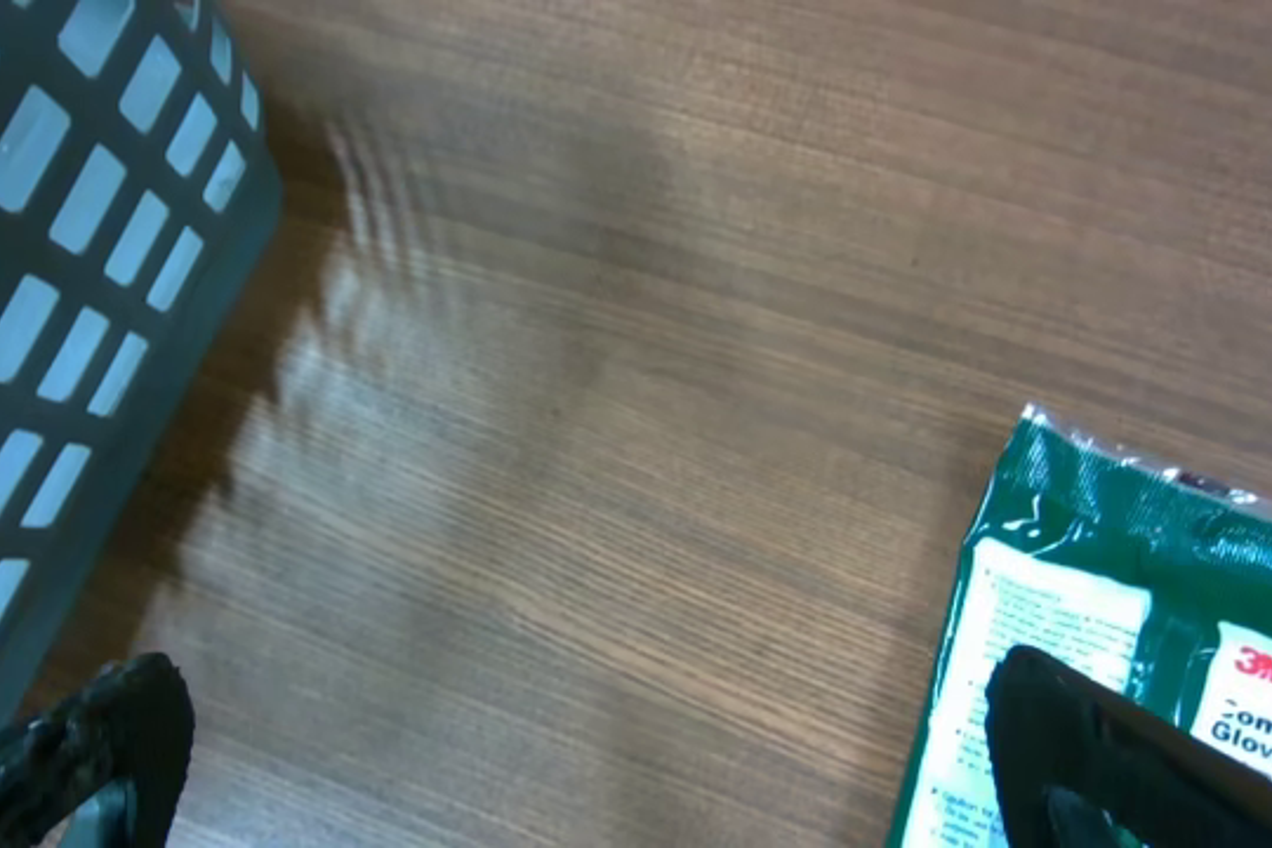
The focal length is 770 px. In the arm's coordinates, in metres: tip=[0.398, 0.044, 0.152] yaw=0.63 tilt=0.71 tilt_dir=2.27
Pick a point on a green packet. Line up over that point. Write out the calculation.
Green packet: at (1145, 573)
Going straight down, the gripper lands at: (619, 651)
Error right in the image: about 0.164 m
Error up in the image: about 0.024 m
Image right, in the arm's axes = (cos(yaw), sin(yaw)) = (cos(0.63), sin(0.63)) = (0.808, 0.589)
Image up, in the arm's axes = (-sin(yaw), cos(yaw)) = (-0.589, 0.808)
Move = error right * image right + error up * image up = 0.164 * (0.808, 0.589) + 0.024 * (-0.589, 0.808) = (0.118, 0.116) m
New position = tip + move = (0.398, 0.044) + (0.118, 0.116) = (0.516, 0.160) m
Distance to move = sqrt(0.118^2 + 0.116^2) = 0.165 m
Lined up already (within 0.02 m)? 0.165 >= 0.02, so no
